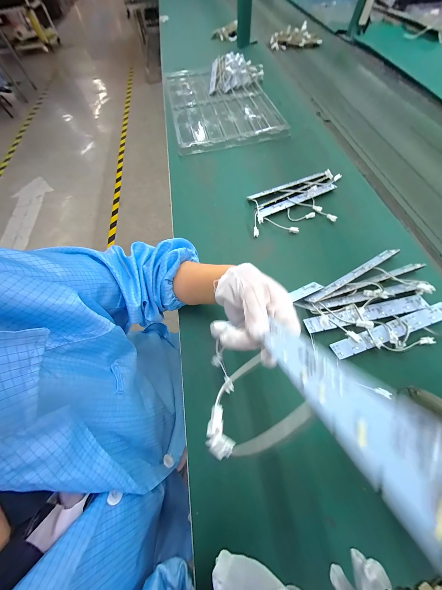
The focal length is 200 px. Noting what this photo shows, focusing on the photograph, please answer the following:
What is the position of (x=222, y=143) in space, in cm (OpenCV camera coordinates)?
(0.5, -41.6, 54.3)

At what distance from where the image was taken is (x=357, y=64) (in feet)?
2.611

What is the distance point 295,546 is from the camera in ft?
0.680

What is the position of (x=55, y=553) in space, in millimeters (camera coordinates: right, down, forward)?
(-117, 182, 140)

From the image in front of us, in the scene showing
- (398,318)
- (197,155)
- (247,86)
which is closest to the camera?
(398,318)

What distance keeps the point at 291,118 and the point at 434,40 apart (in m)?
0.903

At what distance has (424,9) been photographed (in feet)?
2.967

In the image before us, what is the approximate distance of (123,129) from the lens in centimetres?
193.8

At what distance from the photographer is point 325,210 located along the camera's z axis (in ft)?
1.386

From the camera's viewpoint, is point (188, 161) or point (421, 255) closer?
point (421, 255)

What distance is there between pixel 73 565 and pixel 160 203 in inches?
67.37

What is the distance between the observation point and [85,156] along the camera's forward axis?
1.977 meters

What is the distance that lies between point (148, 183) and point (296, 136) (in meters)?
1.454

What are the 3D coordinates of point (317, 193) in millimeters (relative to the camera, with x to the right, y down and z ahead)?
(215, -225, 440)

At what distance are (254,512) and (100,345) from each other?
265mm

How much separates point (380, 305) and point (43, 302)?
43.1 cm

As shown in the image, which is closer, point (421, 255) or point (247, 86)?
point (421, 255)

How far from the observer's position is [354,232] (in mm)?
398

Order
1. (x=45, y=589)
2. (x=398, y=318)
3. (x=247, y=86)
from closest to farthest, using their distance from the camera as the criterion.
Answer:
(x=45, y=589)
(x=398, y=318)
(x=247, y=86)

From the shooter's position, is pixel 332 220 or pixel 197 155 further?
pixel 197 155

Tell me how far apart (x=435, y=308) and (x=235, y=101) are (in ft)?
2.608

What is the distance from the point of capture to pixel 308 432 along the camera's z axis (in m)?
0.278

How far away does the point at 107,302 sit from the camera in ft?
0.872
